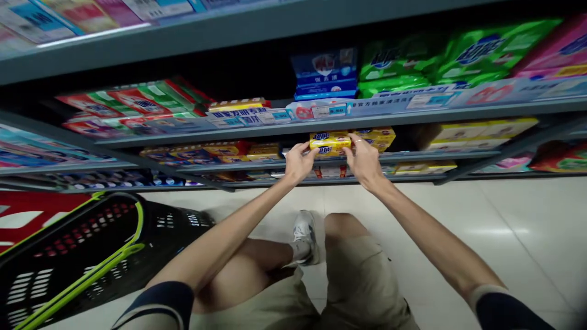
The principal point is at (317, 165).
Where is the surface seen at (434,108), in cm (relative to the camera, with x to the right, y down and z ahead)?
(23.5, -15.1, 28.7)

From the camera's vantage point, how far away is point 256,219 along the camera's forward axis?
0.860 feet

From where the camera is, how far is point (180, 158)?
50.5 centimetres

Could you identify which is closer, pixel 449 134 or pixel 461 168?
pixel 449 134

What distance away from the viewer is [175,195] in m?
1.01

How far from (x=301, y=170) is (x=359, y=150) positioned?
0.14 m

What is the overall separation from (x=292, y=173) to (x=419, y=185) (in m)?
0.81

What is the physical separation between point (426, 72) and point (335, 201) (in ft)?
2.46

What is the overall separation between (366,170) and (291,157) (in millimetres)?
176

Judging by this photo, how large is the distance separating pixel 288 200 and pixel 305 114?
62.1 cm

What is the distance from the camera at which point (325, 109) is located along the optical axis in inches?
11.14

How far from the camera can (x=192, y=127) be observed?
34.8cm

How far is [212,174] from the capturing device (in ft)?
2.28

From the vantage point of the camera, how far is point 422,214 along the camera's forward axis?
0.872 feet

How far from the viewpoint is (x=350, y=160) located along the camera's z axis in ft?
1.13

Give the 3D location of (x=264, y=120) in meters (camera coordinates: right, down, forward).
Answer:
(-0.116, -0.132, 0.317)

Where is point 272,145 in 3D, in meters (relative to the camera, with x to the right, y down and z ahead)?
(-0.159, -0.095, 0.515)

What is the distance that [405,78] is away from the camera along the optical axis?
267 millimetres

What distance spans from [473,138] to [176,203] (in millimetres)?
1548
